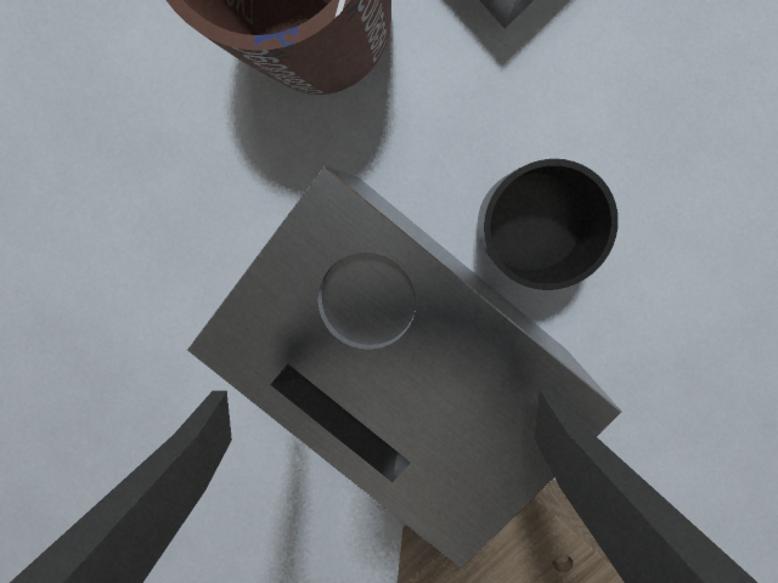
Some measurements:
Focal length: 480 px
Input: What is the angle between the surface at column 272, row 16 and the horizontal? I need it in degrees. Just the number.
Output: 0
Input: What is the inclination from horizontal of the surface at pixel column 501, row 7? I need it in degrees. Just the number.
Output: 90
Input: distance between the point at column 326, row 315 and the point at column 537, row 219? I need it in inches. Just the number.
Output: 4.4
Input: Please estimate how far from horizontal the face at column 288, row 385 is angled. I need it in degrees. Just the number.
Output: 90
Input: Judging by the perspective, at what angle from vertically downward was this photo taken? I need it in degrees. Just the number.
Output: 12
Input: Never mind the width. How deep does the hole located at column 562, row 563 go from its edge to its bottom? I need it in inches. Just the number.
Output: 0.2
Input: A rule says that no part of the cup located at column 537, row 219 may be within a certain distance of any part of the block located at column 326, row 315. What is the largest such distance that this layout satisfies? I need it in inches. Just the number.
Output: 0.4
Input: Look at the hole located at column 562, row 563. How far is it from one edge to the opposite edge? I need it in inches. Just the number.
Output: 0.3
